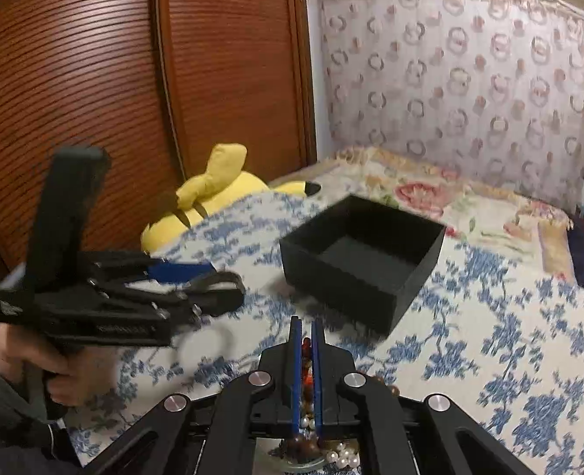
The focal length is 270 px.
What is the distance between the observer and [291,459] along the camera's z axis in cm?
13.7

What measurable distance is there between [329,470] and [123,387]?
0.200 metres

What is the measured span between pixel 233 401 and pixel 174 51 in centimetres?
98.8

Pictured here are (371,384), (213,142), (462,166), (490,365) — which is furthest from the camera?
(462,166)

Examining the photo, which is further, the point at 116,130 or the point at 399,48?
the point at 399,48

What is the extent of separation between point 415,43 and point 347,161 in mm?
1230

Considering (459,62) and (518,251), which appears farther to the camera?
(459,62)

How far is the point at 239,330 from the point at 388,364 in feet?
0.464

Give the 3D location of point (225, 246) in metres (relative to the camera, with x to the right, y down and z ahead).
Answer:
(-0.094, 0.012, 0.371)

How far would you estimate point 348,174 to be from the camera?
120.7cm

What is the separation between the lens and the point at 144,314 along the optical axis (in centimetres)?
12.0

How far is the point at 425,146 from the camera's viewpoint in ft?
6.019

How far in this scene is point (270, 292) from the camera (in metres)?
0.286

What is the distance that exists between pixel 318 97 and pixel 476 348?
2.338 m

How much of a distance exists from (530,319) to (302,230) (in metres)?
0.274

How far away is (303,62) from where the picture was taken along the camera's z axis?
1198 mm

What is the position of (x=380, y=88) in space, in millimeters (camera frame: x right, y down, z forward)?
(673, -1194, 1820)

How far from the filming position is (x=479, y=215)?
89.6 cm

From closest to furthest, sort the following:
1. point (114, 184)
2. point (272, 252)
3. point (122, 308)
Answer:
point (122, 308) < point (272, 252) < point (114, 184)

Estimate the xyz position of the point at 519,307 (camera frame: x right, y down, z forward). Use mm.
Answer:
(248, 71, 209)

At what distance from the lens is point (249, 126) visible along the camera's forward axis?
107.5 centimetres

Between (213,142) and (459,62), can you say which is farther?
(459,62)

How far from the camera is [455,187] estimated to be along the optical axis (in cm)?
109.4
